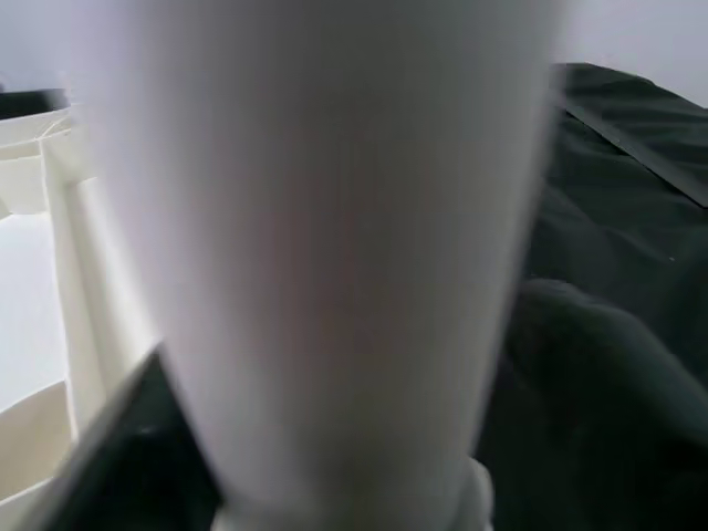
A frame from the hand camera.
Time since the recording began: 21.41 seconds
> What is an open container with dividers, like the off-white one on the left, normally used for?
It is normally used for storing and sorting items.
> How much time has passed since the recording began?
21.41 seconds
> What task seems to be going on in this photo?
Handling a pale, tapered object
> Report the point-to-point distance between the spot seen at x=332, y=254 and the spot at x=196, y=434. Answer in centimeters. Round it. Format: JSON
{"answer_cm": 4}
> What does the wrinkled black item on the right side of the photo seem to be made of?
Fabric
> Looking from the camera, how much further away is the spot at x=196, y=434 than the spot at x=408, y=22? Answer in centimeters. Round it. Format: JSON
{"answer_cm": 2}
